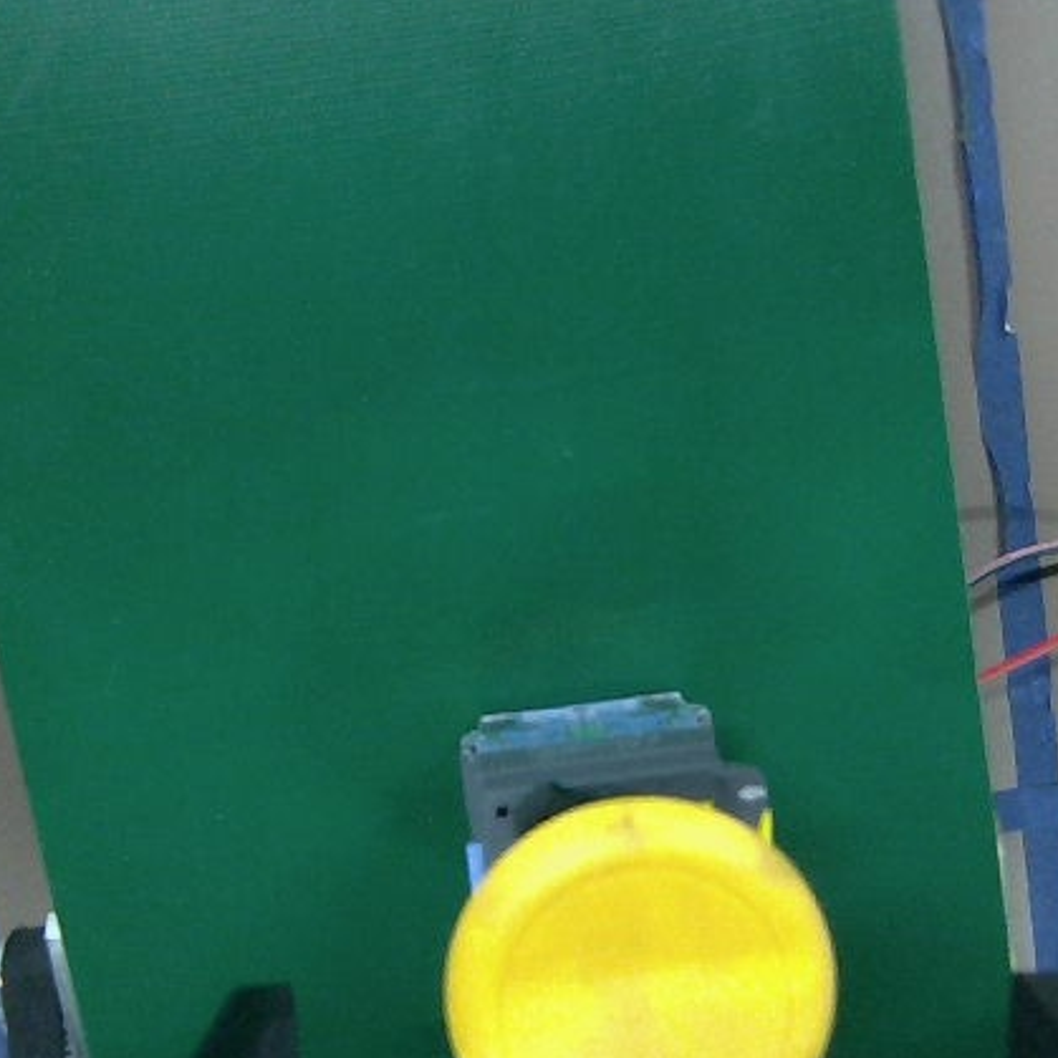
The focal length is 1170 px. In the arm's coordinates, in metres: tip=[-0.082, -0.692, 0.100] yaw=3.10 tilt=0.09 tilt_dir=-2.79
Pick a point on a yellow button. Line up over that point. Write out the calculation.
Yellow button: pixel (640, 975)
Where the gripper would land: (644, 1006)
Offset right in the picture ≈ -0.002 m
Offset up in the picture ≈ 0.012 m
Picture right, in the arm's axes = (cos(yaw), sin(yaw)) = (cos(3.10), sin(3.10)) = (-0.999, 0.042)
Picture up, in the arm's axes = (-sin(yaw), cos(yaw)) = (-0.042, -0.999)
Move = offset right * picture right + offset up * picture up = -0.002 * (-0.999, 0.042) + 0.012 * (-0.042, -0.999) = (0.001, -0.012) m
Goal = tip + move = (-0.082, -0.692) + (0.001, -0.012) = (-0.081, -0.704) m
Distance to move = sqrt(0.001^2 + (-0.012)^2) = 0.012 m
Lined up before the move (within 0.02 m)? 0.012 < 0.02, so yes
